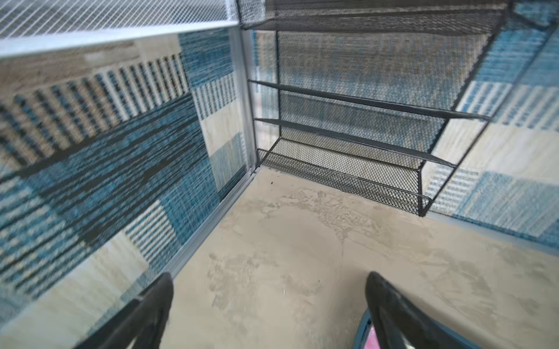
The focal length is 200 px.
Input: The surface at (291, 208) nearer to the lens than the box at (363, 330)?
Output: No
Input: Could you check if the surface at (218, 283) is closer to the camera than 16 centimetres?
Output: No
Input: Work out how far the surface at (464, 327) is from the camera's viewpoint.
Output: 27.9 centimetres
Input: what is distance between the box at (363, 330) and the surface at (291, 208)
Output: 24.1 centimetres
